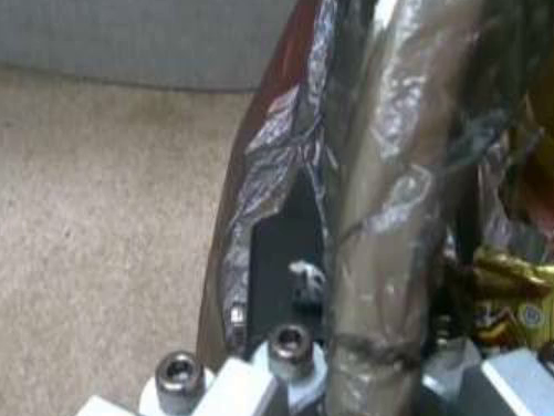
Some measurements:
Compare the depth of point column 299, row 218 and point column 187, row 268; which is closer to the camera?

Point column 299, row 218

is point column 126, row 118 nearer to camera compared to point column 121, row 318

No

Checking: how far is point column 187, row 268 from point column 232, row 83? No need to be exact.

About 162 millimeters

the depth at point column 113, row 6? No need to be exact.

About 484 millimeters

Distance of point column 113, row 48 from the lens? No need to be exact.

About 517 millimeters

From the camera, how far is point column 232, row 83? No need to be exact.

About 547 millimeters

